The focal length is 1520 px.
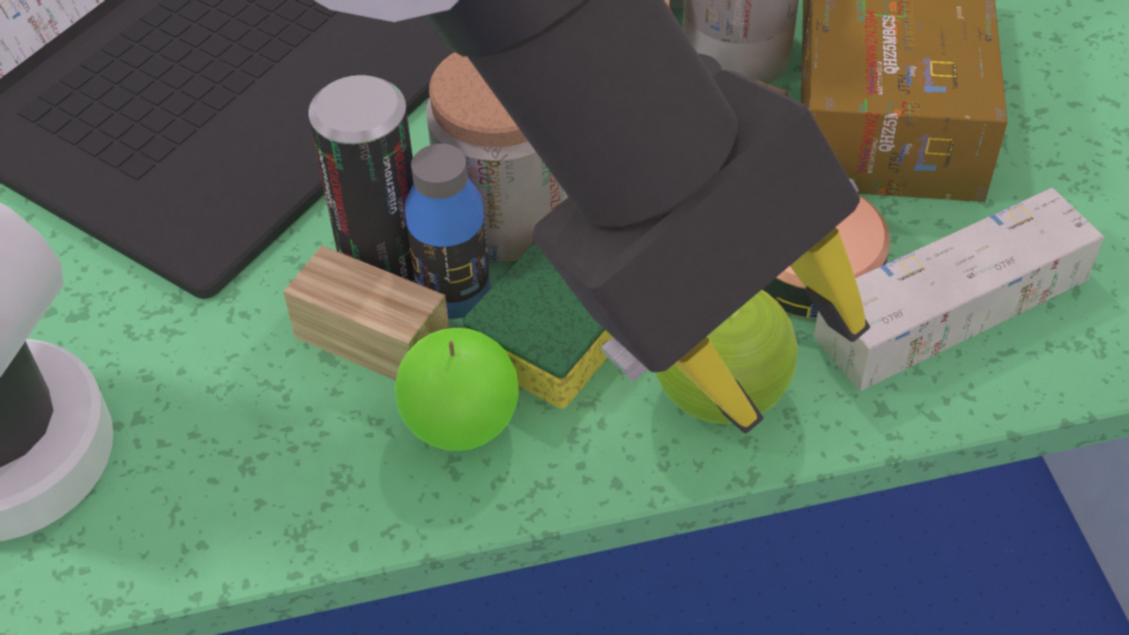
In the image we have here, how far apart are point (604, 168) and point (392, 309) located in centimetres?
39.1

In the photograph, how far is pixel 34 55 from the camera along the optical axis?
3.385 ft

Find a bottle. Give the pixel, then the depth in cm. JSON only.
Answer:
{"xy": [447, 228], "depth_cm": 84.3}

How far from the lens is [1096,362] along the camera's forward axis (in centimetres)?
87.4

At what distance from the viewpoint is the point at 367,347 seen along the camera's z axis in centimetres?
86.2

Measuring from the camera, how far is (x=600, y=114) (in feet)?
1.531

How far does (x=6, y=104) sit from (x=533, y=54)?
2.191 ft

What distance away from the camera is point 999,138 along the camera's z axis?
91.0 centimetres

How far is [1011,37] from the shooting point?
41.40 inches

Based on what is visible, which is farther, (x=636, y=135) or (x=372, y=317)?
(x=372, y=317)

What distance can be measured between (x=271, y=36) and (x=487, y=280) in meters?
0.277

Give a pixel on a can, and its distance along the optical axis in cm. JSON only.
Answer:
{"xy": [365, 169], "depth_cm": 83.0}

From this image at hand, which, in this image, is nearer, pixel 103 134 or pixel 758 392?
pixel 758 392

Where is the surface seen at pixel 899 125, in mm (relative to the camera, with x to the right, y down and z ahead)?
(201, -115, 911)

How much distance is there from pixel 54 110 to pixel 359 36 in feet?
0.685

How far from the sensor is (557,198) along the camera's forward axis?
90.4cm

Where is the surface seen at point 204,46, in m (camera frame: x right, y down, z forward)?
(-0.248, -0.186, 1.043)

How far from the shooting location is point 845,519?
1.850 metres

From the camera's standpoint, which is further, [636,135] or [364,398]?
[364,398]
